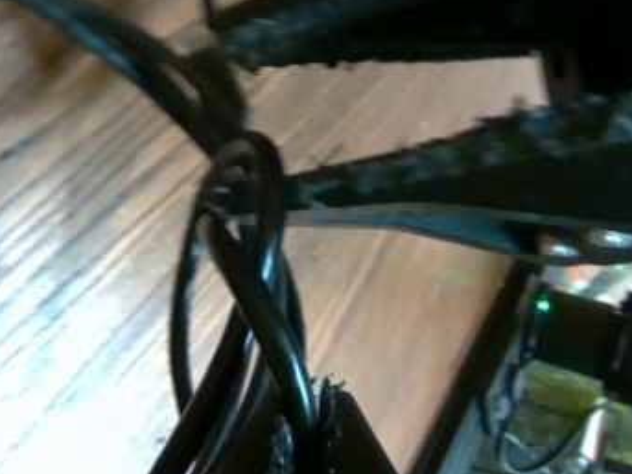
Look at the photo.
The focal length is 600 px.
### Let me know the depth of the spot at pixel (491, 139).
A) 5.0 cm
B) 1.6 cm
C) 2.8 cm
D) 8.8 cm
D) 8.8 cm

### Let me know the depth of the spot at pixel (109, 430).
A) 19.5 cm
B) 27.5 cm
A) 19.5 cm

### Let me know the depth of the spot at pixel (48, 177).
A) 22.8 cm
B) 15.6 cm
B) 15.6 cm

### Let me know the depth of the spot at pixel (422, 264).
A) 19.9 cm
B) 37.2 cm
C) 69.4 cm
B) 37.2 cm

### Let me know the depth of the spot at pixel (444, 209).
A) 5.4 cm
B) 9.4 cm
C) 16.2 cm
D) 3.1 cm
B) 9.4 cm

### Let me know the depth of the spot at pixel (0, 288).
A) 28.9 cm
B) 8.1 cm
C) 15.3 cm
C) 15.3 cm

### I'd like the distance from the camera to the spot at pixel (421, 286).
A) 37.6 cm
B) 17.1 cm
C) 25.4 cm
D) 55.8 cm
A) 37.6 cm

